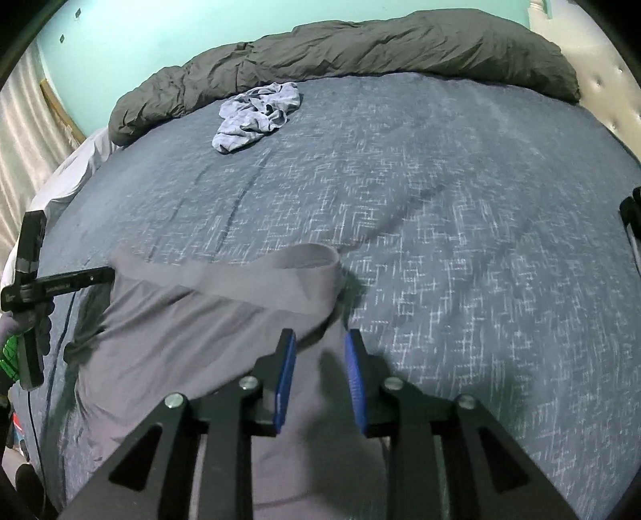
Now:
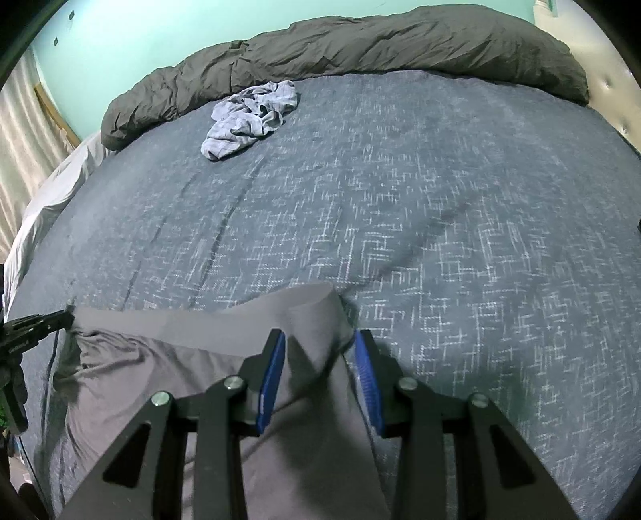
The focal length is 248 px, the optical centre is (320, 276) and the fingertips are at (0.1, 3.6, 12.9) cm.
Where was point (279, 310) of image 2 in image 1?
[286, 266]
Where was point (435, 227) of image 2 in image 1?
[414, 203]
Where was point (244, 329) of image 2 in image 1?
[257, 281]
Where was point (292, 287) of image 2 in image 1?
[296, 245]
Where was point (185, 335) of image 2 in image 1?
[206, 284]
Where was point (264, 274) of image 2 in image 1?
[272, 240]
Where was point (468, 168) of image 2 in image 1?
[447, 157]
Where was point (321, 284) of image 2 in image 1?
[320, 245]
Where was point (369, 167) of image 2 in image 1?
[361, 157]
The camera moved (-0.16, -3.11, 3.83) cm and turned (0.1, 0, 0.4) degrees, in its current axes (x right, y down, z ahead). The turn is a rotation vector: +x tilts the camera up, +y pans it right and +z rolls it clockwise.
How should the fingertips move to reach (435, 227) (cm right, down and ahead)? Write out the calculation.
Match in image 1: (414, 203)
Lens distortion: too large to triangulate
Depth by eye ≈ 17.6 cm
Right of the camera ≈ 9.0 cm
Down from the camera ≈ -3.8 cm
Offset = (right, down, depth) − fingertips = (9.0, -3.8, 17.6) − (0.1, 3.6, 12.9) = (8.9, -7.4, 4.7) cm
Between the fingers? no
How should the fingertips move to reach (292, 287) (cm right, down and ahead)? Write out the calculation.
Match in image 1: (296, 245)
Lens distortion: small
With the camera's turn undone = (296, 245) rotated by (-0.1, 0, -0.4) degrees = (296, 246)
Disparity in y = 246 − 287 = -41 px
Pixels from centre = 246 − 276 = -30 px
Depth = (focal length × move down − pixels from centre × move ahead) ÷ disparity = (248 × (-3.11) − (-30) × 3.83) ÷ (-41) = (-771.28 − (-114.9)) ÷ (-41) = -656.38 ÷ (-41) = 16.0 cm
Right of the camera = (x − centre x) × depth ÷ focal length = (292 − 320) × 16.0 ÷ 248 = -1.8 cm
Down from the camera = (y − centre y) × depth ÷ focal length = (287 − 276) × 16.0 ÷ 248 = 0.7 cm
Offset = (right, down, depth) − fingertips = (-1.8, 0.7, 16.0) − (0.1, 3.6, 12.9) = (-1.9, -2.9, 3.1) cm
Between the fingers? no
